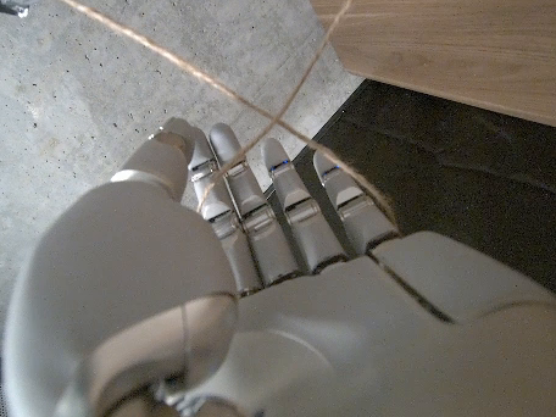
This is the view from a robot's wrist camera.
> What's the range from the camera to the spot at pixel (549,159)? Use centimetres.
~40.6 cm
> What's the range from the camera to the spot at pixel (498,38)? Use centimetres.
~39.6 cm
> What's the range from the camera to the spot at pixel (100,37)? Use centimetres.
~61.7 cm
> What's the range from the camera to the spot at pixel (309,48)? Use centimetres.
~79.4 cm
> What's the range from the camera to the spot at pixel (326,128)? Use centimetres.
~83.9 cm
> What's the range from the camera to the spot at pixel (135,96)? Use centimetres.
~69.7 cm
